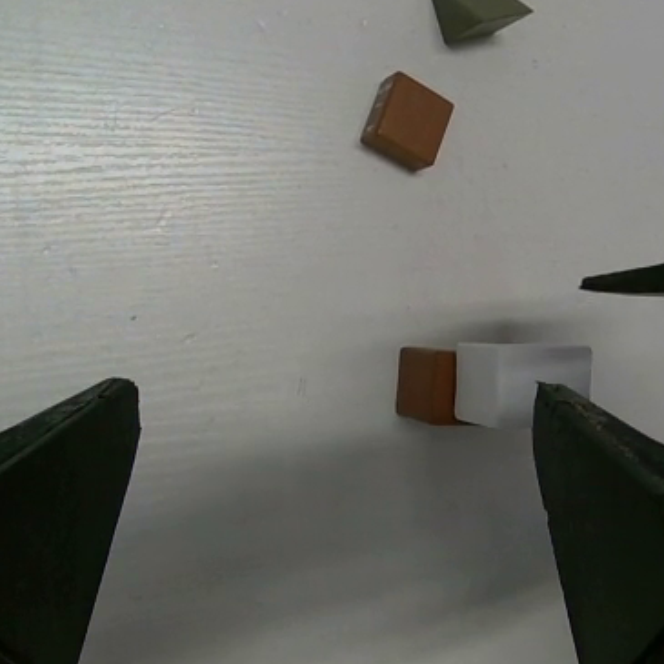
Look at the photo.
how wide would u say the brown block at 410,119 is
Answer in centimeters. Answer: I'd put it at 3.3 centimeters.
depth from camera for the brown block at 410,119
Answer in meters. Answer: Somewhere near 0.293 meters.
